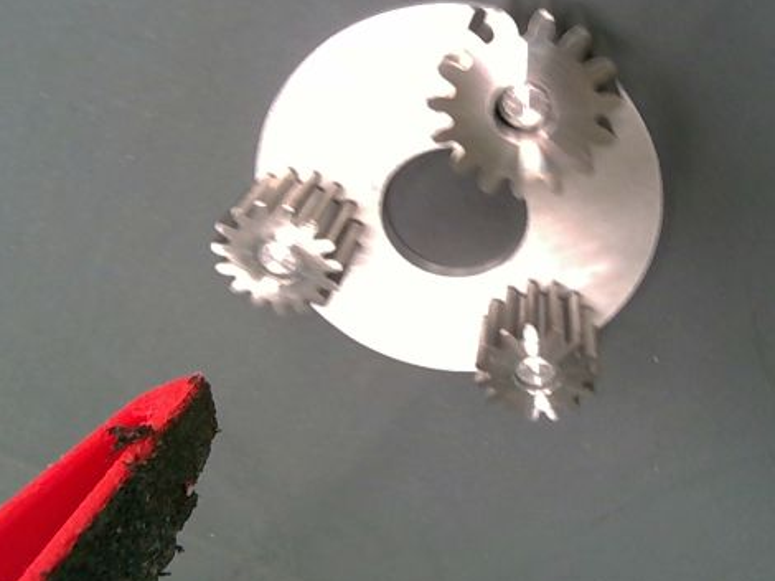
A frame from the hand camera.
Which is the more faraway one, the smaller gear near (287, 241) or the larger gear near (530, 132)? The farther one is the smaller gear.
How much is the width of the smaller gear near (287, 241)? I'd put it at 38mm.
